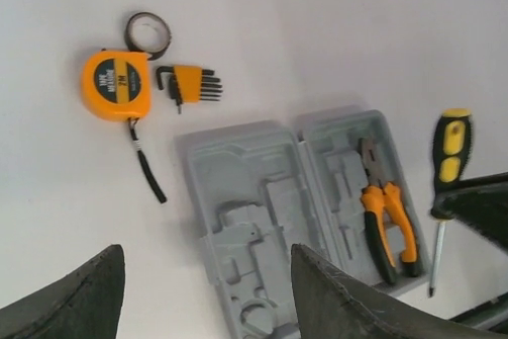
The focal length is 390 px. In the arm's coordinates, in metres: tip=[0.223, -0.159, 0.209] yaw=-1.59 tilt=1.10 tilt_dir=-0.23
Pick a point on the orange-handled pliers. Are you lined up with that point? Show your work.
Orange-handled pliers: at (382, 197)
Spot straight below the gripper: (121, 268)
Offset right in the image ~ 0.272 m
Offset up in the image ~ 0.074 m
Image right, in the arm's axes = (cos(yaw), sin(yaw)) = (cos(-1.59), sin(-1.59)) = (-0.019, -1.000)
Image up, in the arm's axes = (-sin(yaw), cos(yaw)) = (1.000, -0.019)
Move = offset right * image right + offset up * image up = 0.272 * (-0.019, -1.000) + 0.074 * (1.000, -0.019) = (0.069, -0.273) m
Target = tip + move = (0.223, -0.159) + (0.069, -0.273) = (0.292, -0.432) m
Length of the move = sqrt(0.069**2 + (-0.273)**2) = 0.282 m
Lined up (within 0.02 m)? 0.282 >= 0.02, so no
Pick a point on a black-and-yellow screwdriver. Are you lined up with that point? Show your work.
Black-and-yellow screwdriver: at (453, 132)
Spot straight below the gripper: (121, 268)
Offset right in the image ~ 0.199 m
Offset up in the image ~ 0.089 m
Image right, in the arm's axes = (cos(yaw), sin(yaw)) = (cos(-1.59), sin(-1.59)) = (-0.019, -1.000)
Image up, in the arm's axes = (-sin(yaw), cos(yaw)) = (1.000, -0.019)
Move = offset right * image right + offset up * image up = 0.199 * (-0.019, -1.000) + 0.089 * (1.000, -0.019) = (0.085, -0.201) m
Target = tip + move = (0.223, -0.159) + (0.085, -0.201) = (0.308, -0.360) m
Length of the move = sqrt(0.085**2 + (-0.201)**2) = 0.218 m
Lined up (within 0.02 m)? 0.218 >= 0.02, so no
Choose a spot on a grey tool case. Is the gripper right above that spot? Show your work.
Grey tool case: at (274, 187)
Spot straight below the gripper: (121, 268)
Offset right in the image ~ 0.144 m
Offset up in the image ~ 0.078 m
Image right, in the arm's axes = (cos(yaw), sin(yaw)) = (cos(-1.59), sin(-1.59)) = (-0.019, -1.000)
Image up, in the arm's axes = (-sin(yaw), cos(yaw)) = (1.000, -0.019)
Move = offset right * image right + offset up * image up = 0.144 * (-0.019, -1.000) + 0.078 * (1.000, -0.019) = (0.075, -0.145) m
Target = tip + move = (0.223, -0.159) + (0.075, -0.145) = (0.298, -0.304) m
Length of the move = sqrt(0.075**2 + (-0.145)**2) = 0.163 m
Lined up (within 0.02 m)? 0.163 >= 0.02, so no
